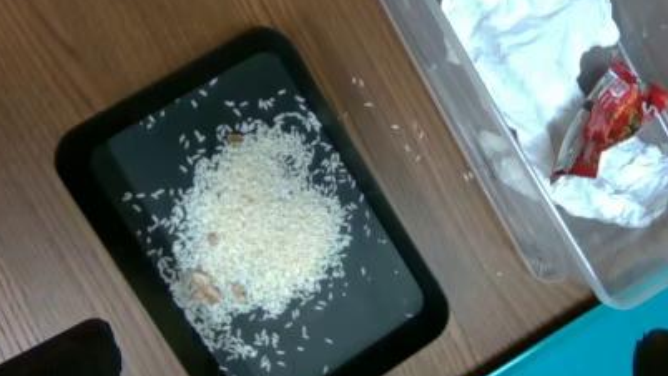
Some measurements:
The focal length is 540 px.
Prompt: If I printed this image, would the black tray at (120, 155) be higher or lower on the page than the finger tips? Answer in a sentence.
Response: In the image, the black tray at (120, 155) appears higher than the finger tips.

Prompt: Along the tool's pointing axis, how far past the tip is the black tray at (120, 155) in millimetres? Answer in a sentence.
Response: The black tray at (120, 155) lies ahead of the gripper tips, along the gripper axis, by 297mm.

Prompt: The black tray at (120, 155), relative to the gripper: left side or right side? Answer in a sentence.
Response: For alignment with the black tray at (120, 155), the direction of travel is left.

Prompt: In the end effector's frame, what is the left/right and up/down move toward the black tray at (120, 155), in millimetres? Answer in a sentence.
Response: In the gripper's frame, pointing the fingers straight at the black tray at (120, 155) calls for a shift of 198mm to the left and 104mm down.

